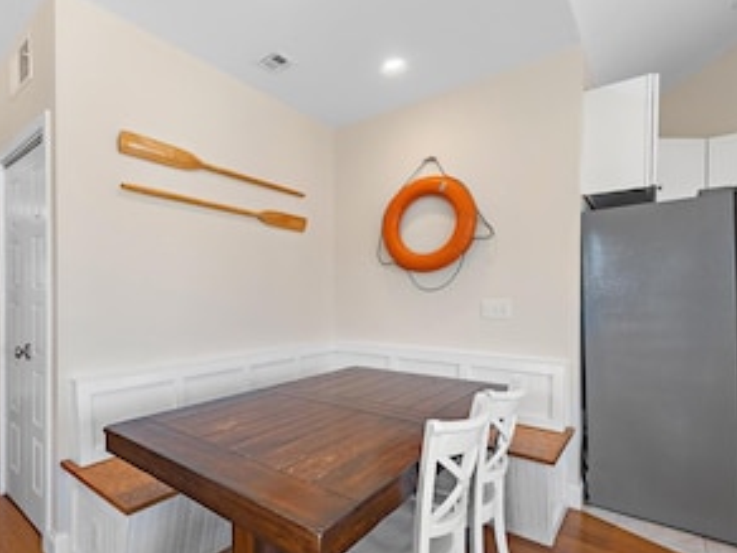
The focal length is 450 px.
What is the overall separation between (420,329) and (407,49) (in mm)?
1566

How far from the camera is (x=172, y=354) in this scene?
82.6 inches

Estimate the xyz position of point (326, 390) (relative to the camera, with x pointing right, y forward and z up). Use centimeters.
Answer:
(-20, 194, -50)

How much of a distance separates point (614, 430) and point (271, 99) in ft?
8.61

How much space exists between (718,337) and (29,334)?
3141 mm

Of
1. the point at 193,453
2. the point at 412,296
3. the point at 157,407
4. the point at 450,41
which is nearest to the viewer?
the point at 193,453

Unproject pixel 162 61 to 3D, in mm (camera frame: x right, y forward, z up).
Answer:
(-991, 2126, 1005)

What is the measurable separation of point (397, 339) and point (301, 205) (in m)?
1.08

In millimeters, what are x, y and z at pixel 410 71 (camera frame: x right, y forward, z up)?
(204, 2613, 1128)

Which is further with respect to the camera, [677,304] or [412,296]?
[412,296]

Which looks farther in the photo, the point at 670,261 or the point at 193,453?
the point at 670,261

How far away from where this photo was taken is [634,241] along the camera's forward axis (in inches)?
91.1

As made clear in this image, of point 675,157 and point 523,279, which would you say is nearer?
point 523,279

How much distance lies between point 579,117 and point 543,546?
2.02 meters

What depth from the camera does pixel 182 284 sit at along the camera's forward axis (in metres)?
2.16

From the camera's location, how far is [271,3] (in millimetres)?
1993

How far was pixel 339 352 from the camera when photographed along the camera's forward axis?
313cm

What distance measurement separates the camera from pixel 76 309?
174cm

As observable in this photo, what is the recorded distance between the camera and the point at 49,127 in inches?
68.9

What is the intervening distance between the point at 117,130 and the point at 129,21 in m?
0.50

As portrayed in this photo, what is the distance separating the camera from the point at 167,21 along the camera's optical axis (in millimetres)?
2025

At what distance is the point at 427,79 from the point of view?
2.68 metres

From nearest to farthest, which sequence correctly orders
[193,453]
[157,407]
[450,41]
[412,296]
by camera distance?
[193,453]
[157,407]
[450,41]
[412,296]
